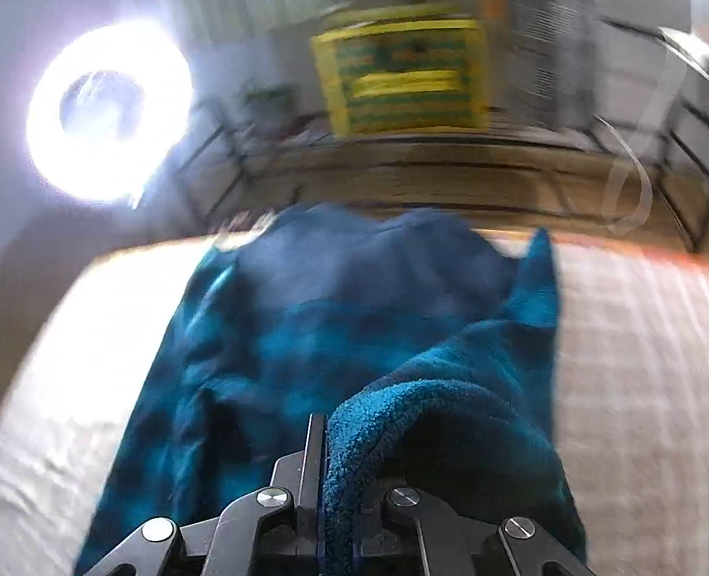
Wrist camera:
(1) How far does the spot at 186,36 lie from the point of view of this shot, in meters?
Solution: 0.773 m
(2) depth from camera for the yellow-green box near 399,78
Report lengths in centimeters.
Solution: 73.2 cm
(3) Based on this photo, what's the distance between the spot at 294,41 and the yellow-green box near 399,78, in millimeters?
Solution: 296 mm
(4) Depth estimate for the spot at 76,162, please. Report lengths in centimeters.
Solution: 46.4 cm
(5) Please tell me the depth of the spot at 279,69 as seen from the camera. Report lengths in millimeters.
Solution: 850 mm
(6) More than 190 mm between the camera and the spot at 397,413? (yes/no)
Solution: no
